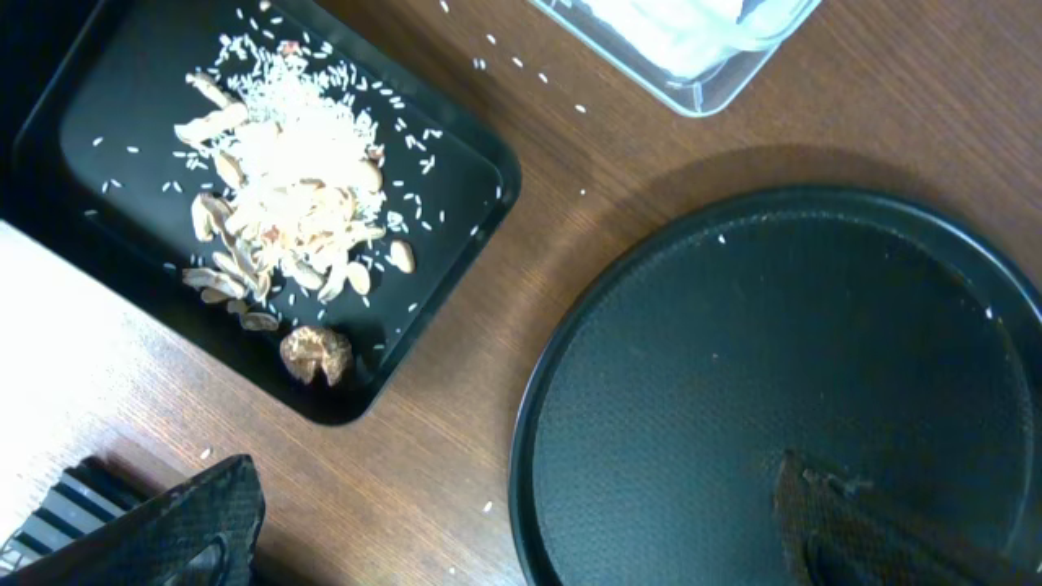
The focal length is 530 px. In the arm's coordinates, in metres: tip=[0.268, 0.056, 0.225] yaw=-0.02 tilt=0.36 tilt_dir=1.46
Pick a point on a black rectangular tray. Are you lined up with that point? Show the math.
Black rectangular tray: at (118, 96)
Where the gripper would land: (507, 314)
Error right in the image ≈ -0.230 m
Error up in the image ≈ 0.127 m
Image right, in the arm's axes = (cos(yaw), sin(yaw)) = (cos(-0.02), sin(-0.02)) = (1.000, -0.020)
Image up, in the arm's axes = (-sin(yaw), cos(yaw)) = (0.020, 1.000)
Move = error right × image right + error up × image up = -0.230 × (1.000, -0.020) + 0.127 × (0.020, 1.000) = (-0.227, 0.132) m
New position = tip + move = (0.268, 0.056) + (-0.227, 0.132) = (0.041, 0.188) m
Length of the move = √((-0.227)² + 0.132²) = 0.263 m
Lined up (within 0.02 m)? 0.263 ≥ 0.02, so no
